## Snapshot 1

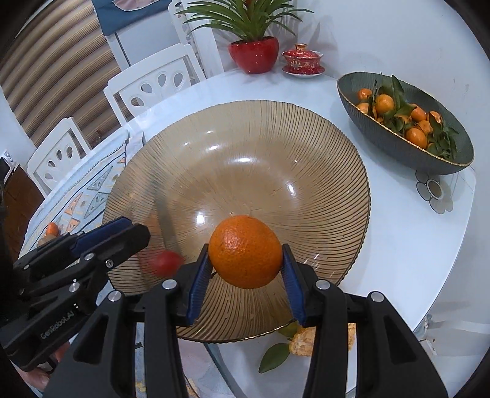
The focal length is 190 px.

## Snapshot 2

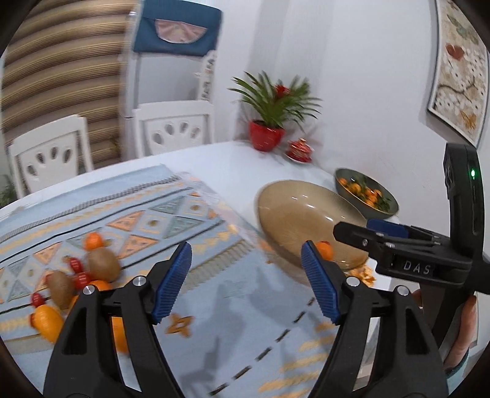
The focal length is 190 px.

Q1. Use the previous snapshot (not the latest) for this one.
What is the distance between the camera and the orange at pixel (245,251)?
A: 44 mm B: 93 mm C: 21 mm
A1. B

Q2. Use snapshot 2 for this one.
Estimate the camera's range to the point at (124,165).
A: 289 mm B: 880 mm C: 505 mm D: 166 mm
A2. C

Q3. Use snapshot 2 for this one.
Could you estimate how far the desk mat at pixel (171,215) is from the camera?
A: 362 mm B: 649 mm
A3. A

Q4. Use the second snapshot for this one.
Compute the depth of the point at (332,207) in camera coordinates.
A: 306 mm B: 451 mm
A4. B

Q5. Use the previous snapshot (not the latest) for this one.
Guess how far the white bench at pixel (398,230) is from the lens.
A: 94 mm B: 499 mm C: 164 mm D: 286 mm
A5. C

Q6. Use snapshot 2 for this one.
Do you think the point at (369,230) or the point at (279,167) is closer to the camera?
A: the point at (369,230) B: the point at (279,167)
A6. A

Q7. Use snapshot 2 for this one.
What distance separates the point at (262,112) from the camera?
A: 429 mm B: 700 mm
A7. B

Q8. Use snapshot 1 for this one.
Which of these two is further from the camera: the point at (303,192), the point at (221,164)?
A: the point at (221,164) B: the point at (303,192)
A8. A

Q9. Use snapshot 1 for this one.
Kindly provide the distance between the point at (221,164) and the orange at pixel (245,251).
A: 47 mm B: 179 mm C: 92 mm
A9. B

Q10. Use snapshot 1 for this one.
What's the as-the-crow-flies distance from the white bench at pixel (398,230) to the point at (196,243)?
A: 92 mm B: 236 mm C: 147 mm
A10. B

